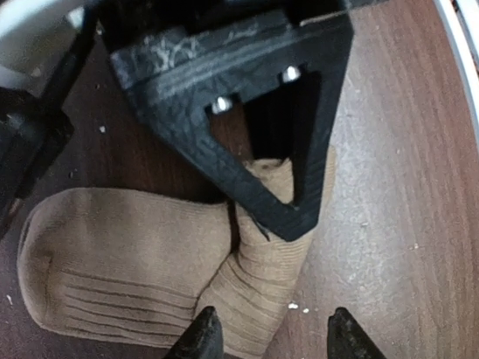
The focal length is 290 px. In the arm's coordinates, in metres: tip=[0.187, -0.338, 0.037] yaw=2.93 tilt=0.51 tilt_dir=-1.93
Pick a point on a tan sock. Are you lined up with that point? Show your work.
Tan sock: at (115, 265)
Going straight down, the gripper lands at: (270, 299)
Gap right in the picture ≈ -0.071 m
Gap up in the picture ≈ 0.010 m
Picture right, in the arm's axes = (cos(yaw), sin(yaw)) = (cos(2.93), sin(2.93)) = (-0.978, 0.210)
Picture up, in the arm's axes = (-sin(yaw), cos(yaw)) = (-0.210, -0.978)
Move = gap right × picture right + gap up × picture up = -0.071 × (-0.978, 0.210) + 0.010 × (-0.210, -0.978) = (0.067, -0.025) m
New position = tip + move = (0.187, -0.338) + (0.067, -0.025) = (0.254, -0.363) m
Distance to move = √(0.067² + (-0.025)²) = 0.072 m
Lined up (within 0.02 m)? 0.072 ≥ 0.02, so no
